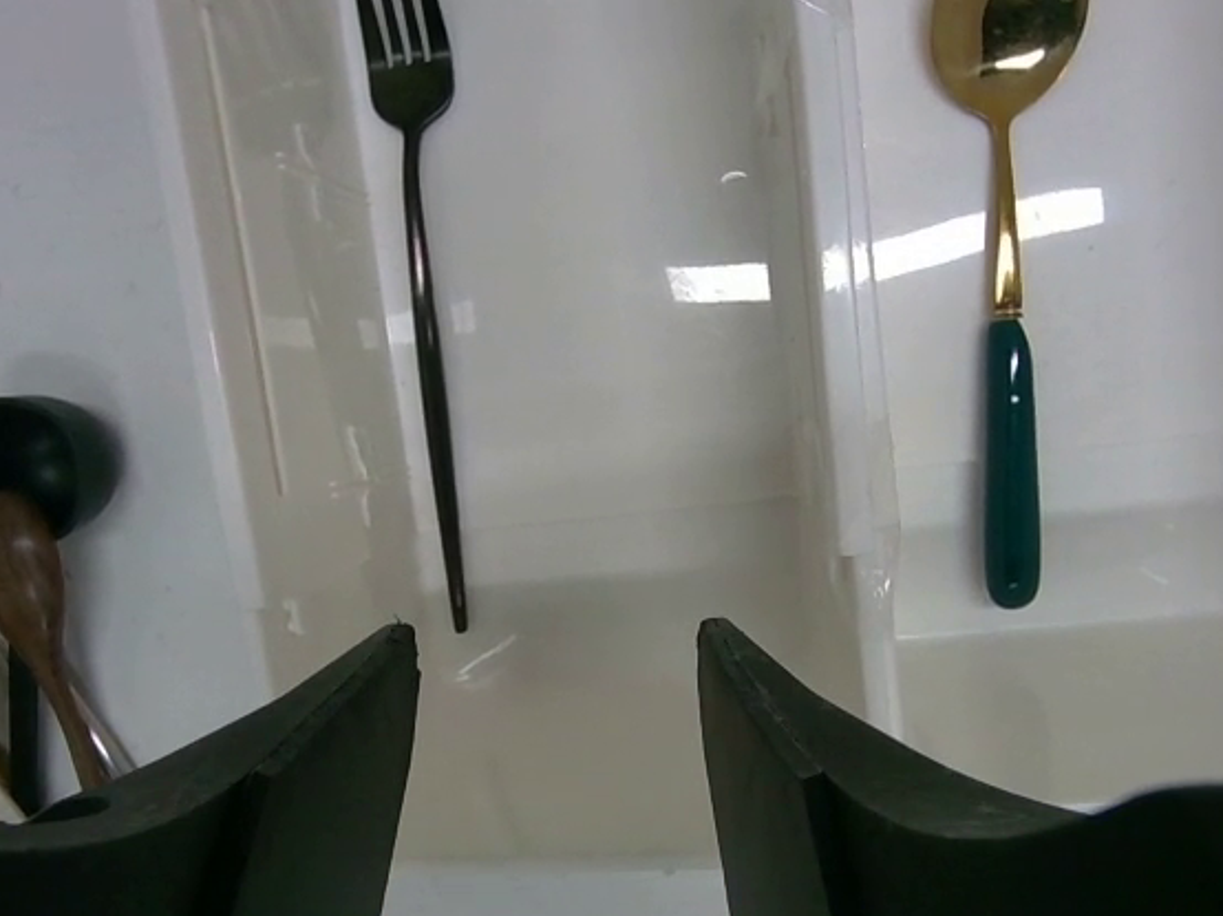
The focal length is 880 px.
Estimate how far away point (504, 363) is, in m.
0.271
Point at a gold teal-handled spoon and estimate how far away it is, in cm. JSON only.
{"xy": [1003, 45], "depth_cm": 21.9}
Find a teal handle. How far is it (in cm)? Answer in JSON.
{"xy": [1012, 442], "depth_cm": 24.2}
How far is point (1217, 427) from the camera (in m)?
0.243
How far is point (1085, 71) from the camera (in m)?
0.234
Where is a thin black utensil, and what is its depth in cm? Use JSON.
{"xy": [402, 25], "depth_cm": 25.5}
